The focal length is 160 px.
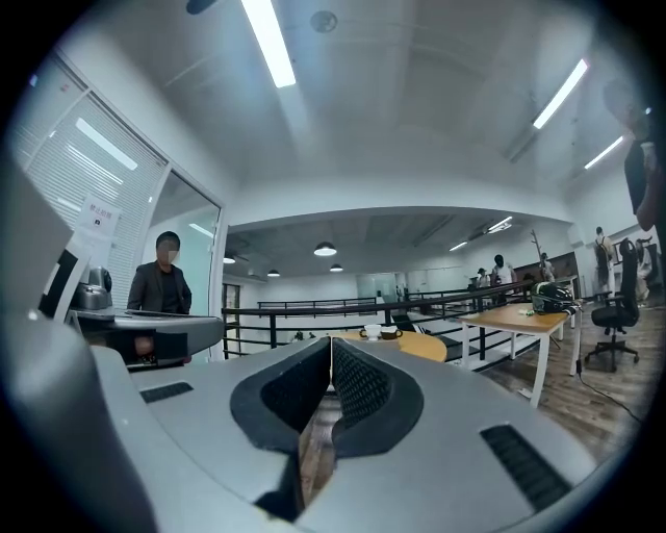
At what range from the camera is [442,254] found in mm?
6058

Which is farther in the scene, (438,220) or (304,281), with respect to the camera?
(304,281)

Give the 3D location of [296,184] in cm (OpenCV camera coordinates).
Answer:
(-52.5, -111.3, 205.4)

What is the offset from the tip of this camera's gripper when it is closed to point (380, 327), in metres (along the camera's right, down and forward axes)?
(0.304, 0.350, 0.832)

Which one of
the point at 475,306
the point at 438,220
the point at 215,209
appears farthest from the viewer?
the point at 438,220

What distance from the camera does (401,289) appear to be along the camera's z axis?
6284 mm

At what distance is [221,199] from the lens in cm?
179.4

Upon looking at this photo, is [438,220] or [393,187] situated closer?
[393,187]

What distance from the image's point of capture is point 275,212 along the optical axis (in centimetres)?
195.2

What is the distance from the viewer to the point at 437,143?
6.579ft

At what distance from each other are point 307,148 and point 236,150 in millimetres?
1172

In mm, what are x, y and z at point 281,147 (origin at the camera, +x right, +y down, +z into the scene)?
(-892, -2005, 2281)

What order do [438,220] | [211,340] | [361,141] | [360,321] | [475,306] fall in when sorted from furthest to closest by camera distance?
[360,321] → [438,220] → [475,306] → [361,141] → [211,340]

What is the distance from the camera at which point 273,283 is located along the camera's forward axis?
6786mm

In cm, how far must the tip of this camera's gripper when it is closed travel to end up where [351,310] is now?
161.8

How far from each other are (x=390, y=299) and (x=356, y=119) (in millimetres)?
6067

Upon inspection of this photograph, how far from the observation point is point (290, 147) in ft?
7.42

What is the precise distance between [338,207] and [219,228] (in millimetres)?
1571

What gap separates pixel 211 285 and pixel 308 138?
264.7cm

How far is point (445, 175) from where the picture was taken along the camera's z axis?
187.0 centimetres

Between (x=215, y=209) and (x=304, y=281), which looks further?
(x=304, y=281)

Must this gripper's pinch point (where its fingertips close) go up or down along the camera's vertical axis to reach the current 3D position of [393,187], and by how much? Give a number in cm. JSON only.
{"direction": "up", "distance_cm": 105.0}

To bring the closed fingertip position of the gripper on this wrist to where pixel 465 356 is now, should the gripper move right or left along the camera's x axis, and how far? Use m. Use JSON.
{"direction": "right", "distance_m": 1.424}

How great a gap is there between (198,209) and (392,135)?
3.05 meters

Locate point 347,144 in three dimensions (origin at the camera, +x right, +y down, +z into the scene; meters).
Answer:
(0.216, -1.896, 2.146)

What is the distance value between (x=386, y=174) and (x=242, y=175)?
2.25 m

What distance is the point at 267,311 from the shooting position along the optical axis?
1.74 metres
